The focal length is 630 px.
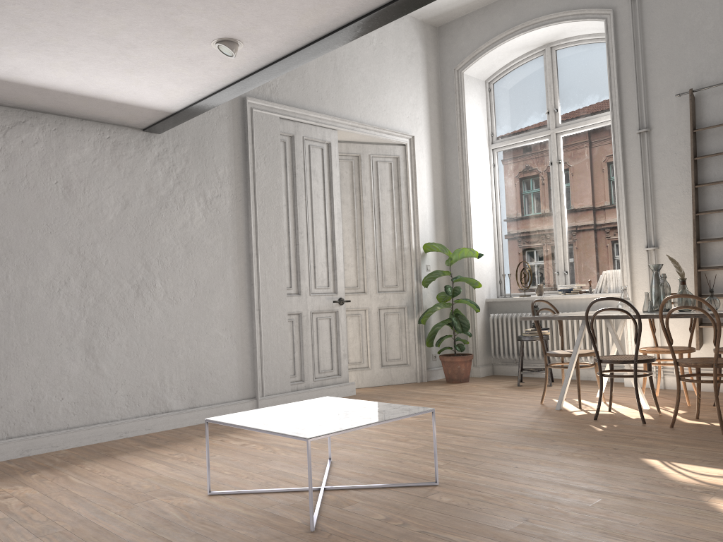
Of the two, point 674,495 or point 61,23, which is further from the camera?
point 61,23

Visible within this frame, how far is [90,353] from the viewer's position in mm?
4730

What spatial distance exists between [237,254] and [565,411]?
10.3 ft

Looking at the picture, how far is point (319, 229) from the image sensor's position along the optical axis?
646 centimetres

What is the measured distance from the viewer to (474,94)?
25.8 feet

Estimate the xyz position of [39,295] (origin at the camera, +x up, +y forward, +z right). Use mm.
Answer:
(-137, 4508, -2316)

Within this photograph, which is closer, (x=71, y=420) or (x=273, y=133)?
(x=71, y=420)

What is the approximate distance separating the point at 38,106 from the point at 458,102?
4891mm

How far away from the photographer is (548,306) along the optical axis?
7.20 meters

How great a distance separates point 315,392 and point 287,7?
12.9 feet

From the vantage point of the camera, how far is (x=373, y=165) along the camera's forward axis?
23.9 ft

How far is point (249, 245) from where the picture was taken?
19.0 ft

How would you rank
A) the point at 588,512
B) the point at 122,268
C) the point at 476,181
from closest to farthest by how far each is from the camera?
the point at 588,512 → the point at 122,268 → the point at 476,181

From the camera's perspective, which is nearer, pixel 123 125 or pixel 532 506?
pixel 532 506

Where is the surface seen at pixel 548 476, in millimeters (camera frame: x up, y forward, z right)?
(-1054, 3293, 982)

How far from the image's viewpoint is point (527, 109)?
765 centimetres

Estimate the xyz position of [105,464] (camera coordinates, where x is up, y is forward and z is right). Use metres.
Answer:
(-1.21, 4.01, -1.64)

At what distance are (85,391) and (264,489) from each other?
2.14 meters

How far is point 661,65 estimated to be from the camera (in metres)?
6.03

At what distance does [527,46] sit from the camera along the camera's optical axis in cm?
743

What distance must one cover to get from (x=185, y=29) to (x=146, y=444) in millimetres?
2891

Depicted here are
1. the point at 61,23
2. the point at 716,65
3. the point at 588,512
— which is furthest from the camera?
the point at 716,65

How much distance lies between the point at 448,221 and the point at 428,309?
126 cm
